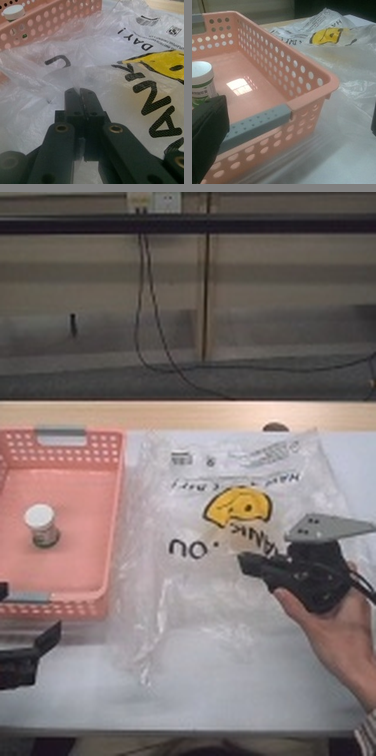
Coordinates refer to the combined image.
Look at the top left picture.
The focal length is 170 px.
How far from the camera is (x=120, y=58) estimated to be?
264 millimetres

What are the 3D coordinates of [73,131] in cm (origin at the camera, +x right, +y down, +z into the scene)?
(-0.8, 1.7, 7.0)

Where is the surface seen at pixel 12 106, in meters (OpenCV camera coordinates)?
(-0.109, 0.021, 0.214)

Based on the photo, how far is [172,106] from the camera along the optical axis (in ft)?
0.649

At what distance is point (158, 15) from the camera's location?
1.041 feet

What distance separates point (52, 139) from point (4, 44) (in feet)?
0.662

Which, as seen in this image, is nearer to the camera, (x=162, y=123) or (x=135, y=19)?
(x=162, y=123)

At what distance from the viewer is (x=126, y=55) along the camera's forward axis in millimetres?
269

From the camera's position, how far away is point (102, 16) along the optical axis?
323 mm

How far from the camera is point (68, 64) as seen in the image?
259mm

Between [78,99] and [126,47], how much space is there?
206 millimetres

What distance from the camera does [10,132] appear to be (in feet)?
0.633

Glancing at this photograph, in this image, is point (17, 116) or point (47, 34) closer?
point (17, 116)

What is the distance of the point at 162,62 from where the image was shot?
0.773 ft

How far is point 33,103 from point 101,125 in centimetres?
15.7

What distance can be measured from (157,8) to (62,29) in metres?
0.255

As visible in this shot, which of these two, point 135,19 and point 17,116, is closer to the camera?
point 17,116

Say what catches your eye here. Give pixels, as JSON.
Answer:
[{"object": "clear plastic bag", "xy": [16, 77]}]
